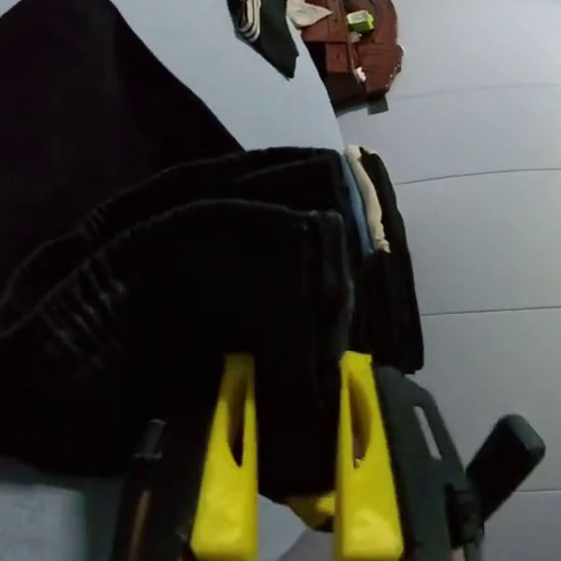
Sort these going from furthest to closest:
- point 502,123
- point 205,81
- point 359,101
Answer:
point 359,101 → point 502,123 → point 205,81

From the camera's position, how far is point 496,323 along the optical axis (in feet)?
3.226

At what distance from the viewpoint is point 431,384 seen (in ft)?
3.355

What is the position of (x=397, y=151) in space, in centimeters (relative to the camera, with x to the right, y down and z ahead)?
(53.7, -63.8, 146.3)

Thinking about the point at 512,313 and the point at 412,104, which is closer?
the point at 512,313

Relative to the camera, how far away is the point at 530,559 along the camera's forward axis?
0.579 meters

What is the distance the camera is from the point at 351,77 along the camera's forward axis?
1.564 m

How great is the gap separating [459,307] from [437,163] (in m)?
0.670

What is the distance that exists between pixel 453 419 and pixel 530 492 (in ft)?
1.252

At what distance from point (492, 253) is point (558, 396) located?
0.566 meters

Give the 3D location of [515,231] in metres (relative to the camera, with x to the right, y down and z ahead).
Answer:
(0.879, -0.235, 1.052)

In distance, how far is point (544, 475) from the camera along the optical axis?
693 mm

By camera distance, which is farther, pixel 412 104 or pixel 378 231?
pixel 412 104

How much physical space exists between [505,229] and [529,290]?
0.258 metres

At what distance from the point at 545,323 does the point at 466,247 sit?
1.346 feet

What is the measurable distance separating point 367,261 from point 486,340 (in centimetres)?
56.4

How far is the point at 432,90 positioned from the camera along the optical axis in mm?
1484

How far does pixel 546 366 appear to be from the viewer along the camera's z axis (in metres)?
0.833

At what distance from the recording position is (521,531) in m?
0.645

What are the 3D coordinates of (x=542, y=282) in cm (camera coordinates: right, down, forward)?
(92.4, -5.0, 93.9)

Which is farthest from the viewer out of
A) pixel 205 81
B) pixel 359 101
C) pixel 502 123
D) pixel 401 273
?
pixel 359 101

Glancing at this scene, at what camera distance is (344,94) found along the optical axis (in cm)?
164.4
